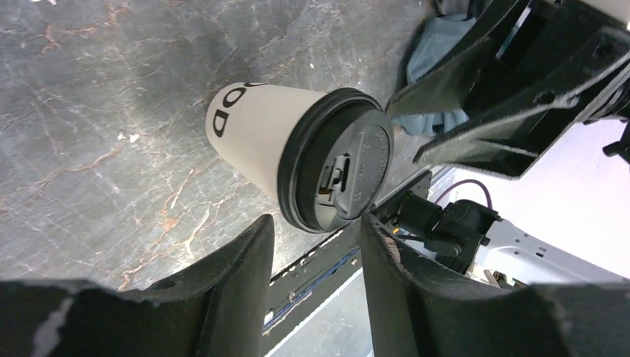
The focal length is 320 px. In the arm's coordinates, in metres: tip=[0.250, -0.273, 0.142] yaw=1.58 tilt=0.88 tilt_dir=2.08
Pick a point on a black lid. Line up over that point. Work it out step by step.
Black lid: at (335, 159)
Spot straight below the gripper: (276, 197)
Offset right in the picture ≈ 0.026 m
Offset up in the picture ≈ 0.018 m
Picture right, in the arm's axes = (cos(yaw), sin(yaw)) = (cos(1.58), sin(1.58)) = (-0.009, 1.000)
Picture up, in the arm's axes = (-sin(yaw), cos(yaw)) = (-1.000, -0.009)
Move = offset right × picture right + offset up × picture up = 0.026 × (-0.009, 1.000) + 0.018 × (-1.000, -0.009) = (-0.018, 0.026) m
Target = tip + move = (0.250, -0.273) + (-0.018, 0.026) = (0.232, -0.247) m
Length of the move = √((-0.018)² + 0.026²) = 0.032 m
Lined up to begin with (within 0.02 m)? 0.032 ≥ 0.02, so no
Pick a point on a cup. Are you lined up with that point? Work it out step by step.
Cup: at (304, 140)
Spot straight below the gripper: (276, 197)
Offset right in the picture ≈ 0.016 m
Offset up in the picture ≈ 0.028 m
Picture right, in the arm's axes = (cos(yaw), sin(yaw)) = (cos(1.58), sin(1.58)) = (-0.009, 1.000)
Picture up, in the arm's axes = (-sin(yaw), cos(yaw)) = (-1.000, -0.009)
Move = offset right × picture right + offset up × picture up = 0.016 × (-0.009, 1.000) + 0.028 × (-1.000, -0.009) = (-0.028, 0.016) m
Target = tip + move = (0.250, -0.273) + (-0.028, 0.016) = (0.222, -0.257) m
Length of the move = √((-0.028)² + 0.016²) = 0.032 m
Lined up (within 0.02 m)? 0.032 ≥ 0.02, so no
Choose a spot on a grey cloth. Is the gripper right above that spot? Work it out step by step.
Grey cloth: at (447, 29)
Spot straight below the gripper: (276, 197)
Offset right in the picture ≈ 0.348 m
Offset up in the picture ≈ 0.058 m
Picture right, in the arm's axes = (cos(yaw), sin(yaw)) = (cos(1.58), sin(1.58)) = (-0.009, 1.000)
Picture up, in the arm's axes = (-sin(yaw), cos(yaw)) = (-1.000, -0.009)
Move = offset right × picture right + offset up × picture up = 0.348 × (-0.009, 1.000) + 0.058 × (-1.000, -0.009) = (-0.061, 0.347) m
Target = tip + move = (0.250, -0.273) + (-0.061, 0.347) = (0.189, 0.074) m
Length of the move = √((-0.061)² + 0.347²) = 0.352 m
Lined up (within 0.02 m)? 0.352 ≥ 0.02, so no
